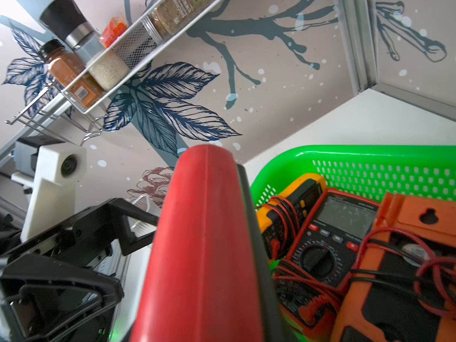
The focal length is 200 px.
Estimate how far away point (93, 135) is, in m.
0.541
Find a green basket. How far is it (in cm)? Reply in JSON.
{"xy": [443, 172], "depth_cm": 20.2}
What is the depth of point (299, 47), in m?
0.462
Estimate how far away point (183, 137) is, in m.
0.563
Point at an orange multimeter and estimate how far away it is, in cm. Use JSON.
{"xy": [383, 319], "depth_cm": 16.0}
